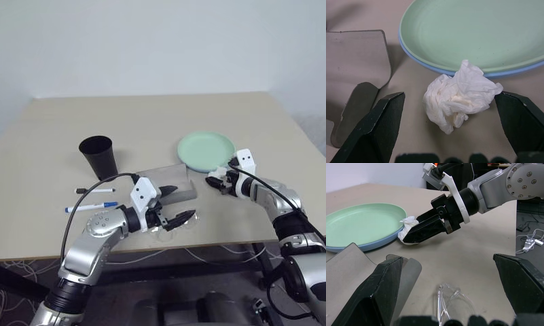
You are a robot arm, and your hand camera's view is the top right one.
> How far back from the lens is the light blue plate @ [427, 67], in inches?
4.5 inches
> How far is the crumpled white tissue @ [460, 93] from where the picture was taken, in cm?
9.1 centimeters
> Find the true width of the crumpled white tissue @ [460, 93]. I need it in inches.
1.3 inches
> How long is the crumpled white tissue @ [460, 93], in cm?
5.1 centimeters
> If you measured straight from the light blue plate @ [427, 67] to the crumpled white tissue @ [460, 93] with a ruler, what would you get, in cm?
3.9 centimeters
